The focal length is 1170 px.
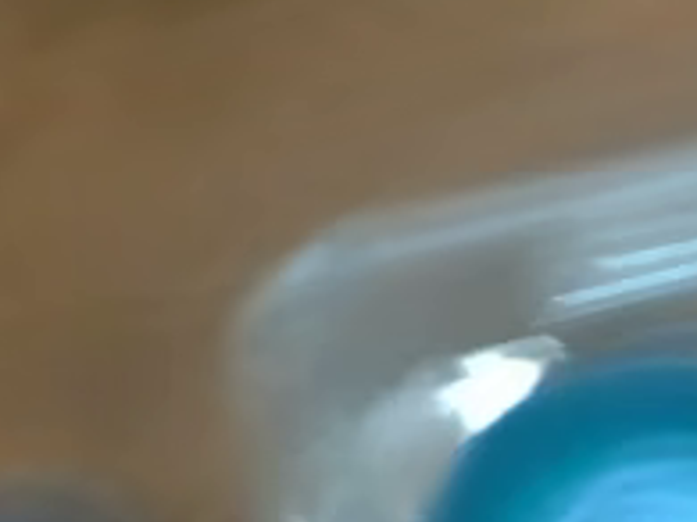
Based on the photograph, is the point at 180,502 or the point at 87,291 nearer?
the point at 180,502

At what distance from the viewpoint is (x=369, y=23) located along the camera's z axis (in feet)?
1.775

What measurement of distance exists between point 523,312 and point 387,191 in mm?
132

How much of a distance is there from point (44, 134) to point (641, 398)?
31.0cm

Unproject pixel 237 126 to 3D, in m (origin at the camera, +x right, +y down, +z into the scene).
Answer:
(-0.051, -0.060, 0.535)

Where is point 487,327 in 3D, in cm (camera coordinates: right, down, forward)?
(4.7, 2.3, 39.9)

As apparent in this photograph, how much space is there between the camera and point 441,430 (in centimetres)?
46.8

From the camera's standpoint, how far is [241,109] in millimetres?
537

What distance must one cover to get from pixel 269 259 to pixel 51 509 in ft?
0.472

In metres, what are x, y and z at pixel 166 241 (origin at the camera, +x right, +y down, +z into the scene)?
(-0.083, -0.008, 0.521)

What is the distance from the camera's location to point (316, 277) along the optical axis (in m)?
0.360

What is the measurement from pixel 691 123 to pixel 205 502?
25.7 cm

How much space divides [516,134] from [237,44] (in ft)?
0.452

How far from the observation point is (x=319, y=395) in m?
0.482

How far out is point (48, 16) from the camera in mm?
571

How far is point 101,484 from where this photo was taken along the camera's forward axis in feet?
1.602

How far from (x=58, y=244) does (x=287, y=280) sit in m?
0.206

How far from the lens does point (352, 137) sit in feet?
1.715

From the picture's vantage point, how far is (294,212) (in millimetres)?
515
